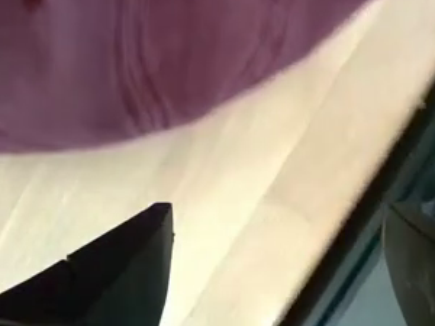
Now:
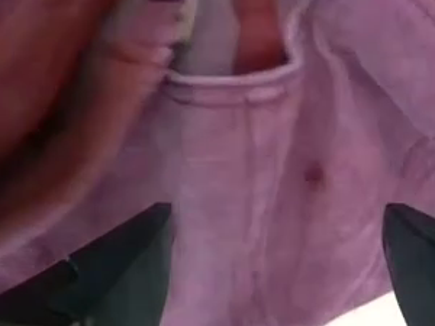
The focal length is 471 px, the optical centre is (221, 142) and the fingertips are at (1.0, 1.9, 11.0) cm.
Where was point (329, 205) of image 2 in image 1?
out of view
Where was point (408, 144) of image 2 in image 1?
out of view
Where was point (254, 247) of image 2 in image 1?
[137, 29]
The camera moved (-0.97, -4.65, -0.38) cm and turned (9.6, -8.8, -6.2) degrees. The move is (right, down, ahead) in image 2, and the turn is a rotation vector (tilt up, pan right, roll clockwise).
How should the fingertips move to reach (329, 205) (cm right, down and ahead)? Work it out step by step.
Same point in image 1: out of view, so can't triangulate
Depth by eye ≈ 15.4 cm
Right of the camera = (x − centre x) × depth ÷ focal length = (329 − 221) × 15.4 ÷ 471 = 3.5 cm
Down from the camera = (y − centre y) × depth ÷ focal length = (205 − 142) × 15.4 ÷ 471 = 2.1 cm
From the fingertips = (right, down, depth) − fingertips = (3.5, 2.1, 15.4) − (1.0, 1.9, 11.0) = (2.5, 0.2, 4.4) cm
Between the fingers? no
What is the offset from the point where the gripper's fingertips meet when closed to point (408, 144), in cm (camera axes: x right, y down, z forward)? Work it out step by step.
Same point in image 1: out of view, so can't triangulate
Depth by eye ≈ 14.9 cm
Right of the camera = (x − centre x) × depth ÷ focal length = (408 − 221) × 14.9 ÷ 471 = 5.9 cm
Down from the camera = (y − centre y) × depth ÷ focal length = (144 − 142) × 14.9 ÷ 471 = 0.1 cm
From the fingertips = (right, down, depth) − fingertips = (5.9, 0.1, 14.9) − (1.0, 1.9, 11.0) = (4.9, -1.8, 3.9) cm
Between the fingers? no
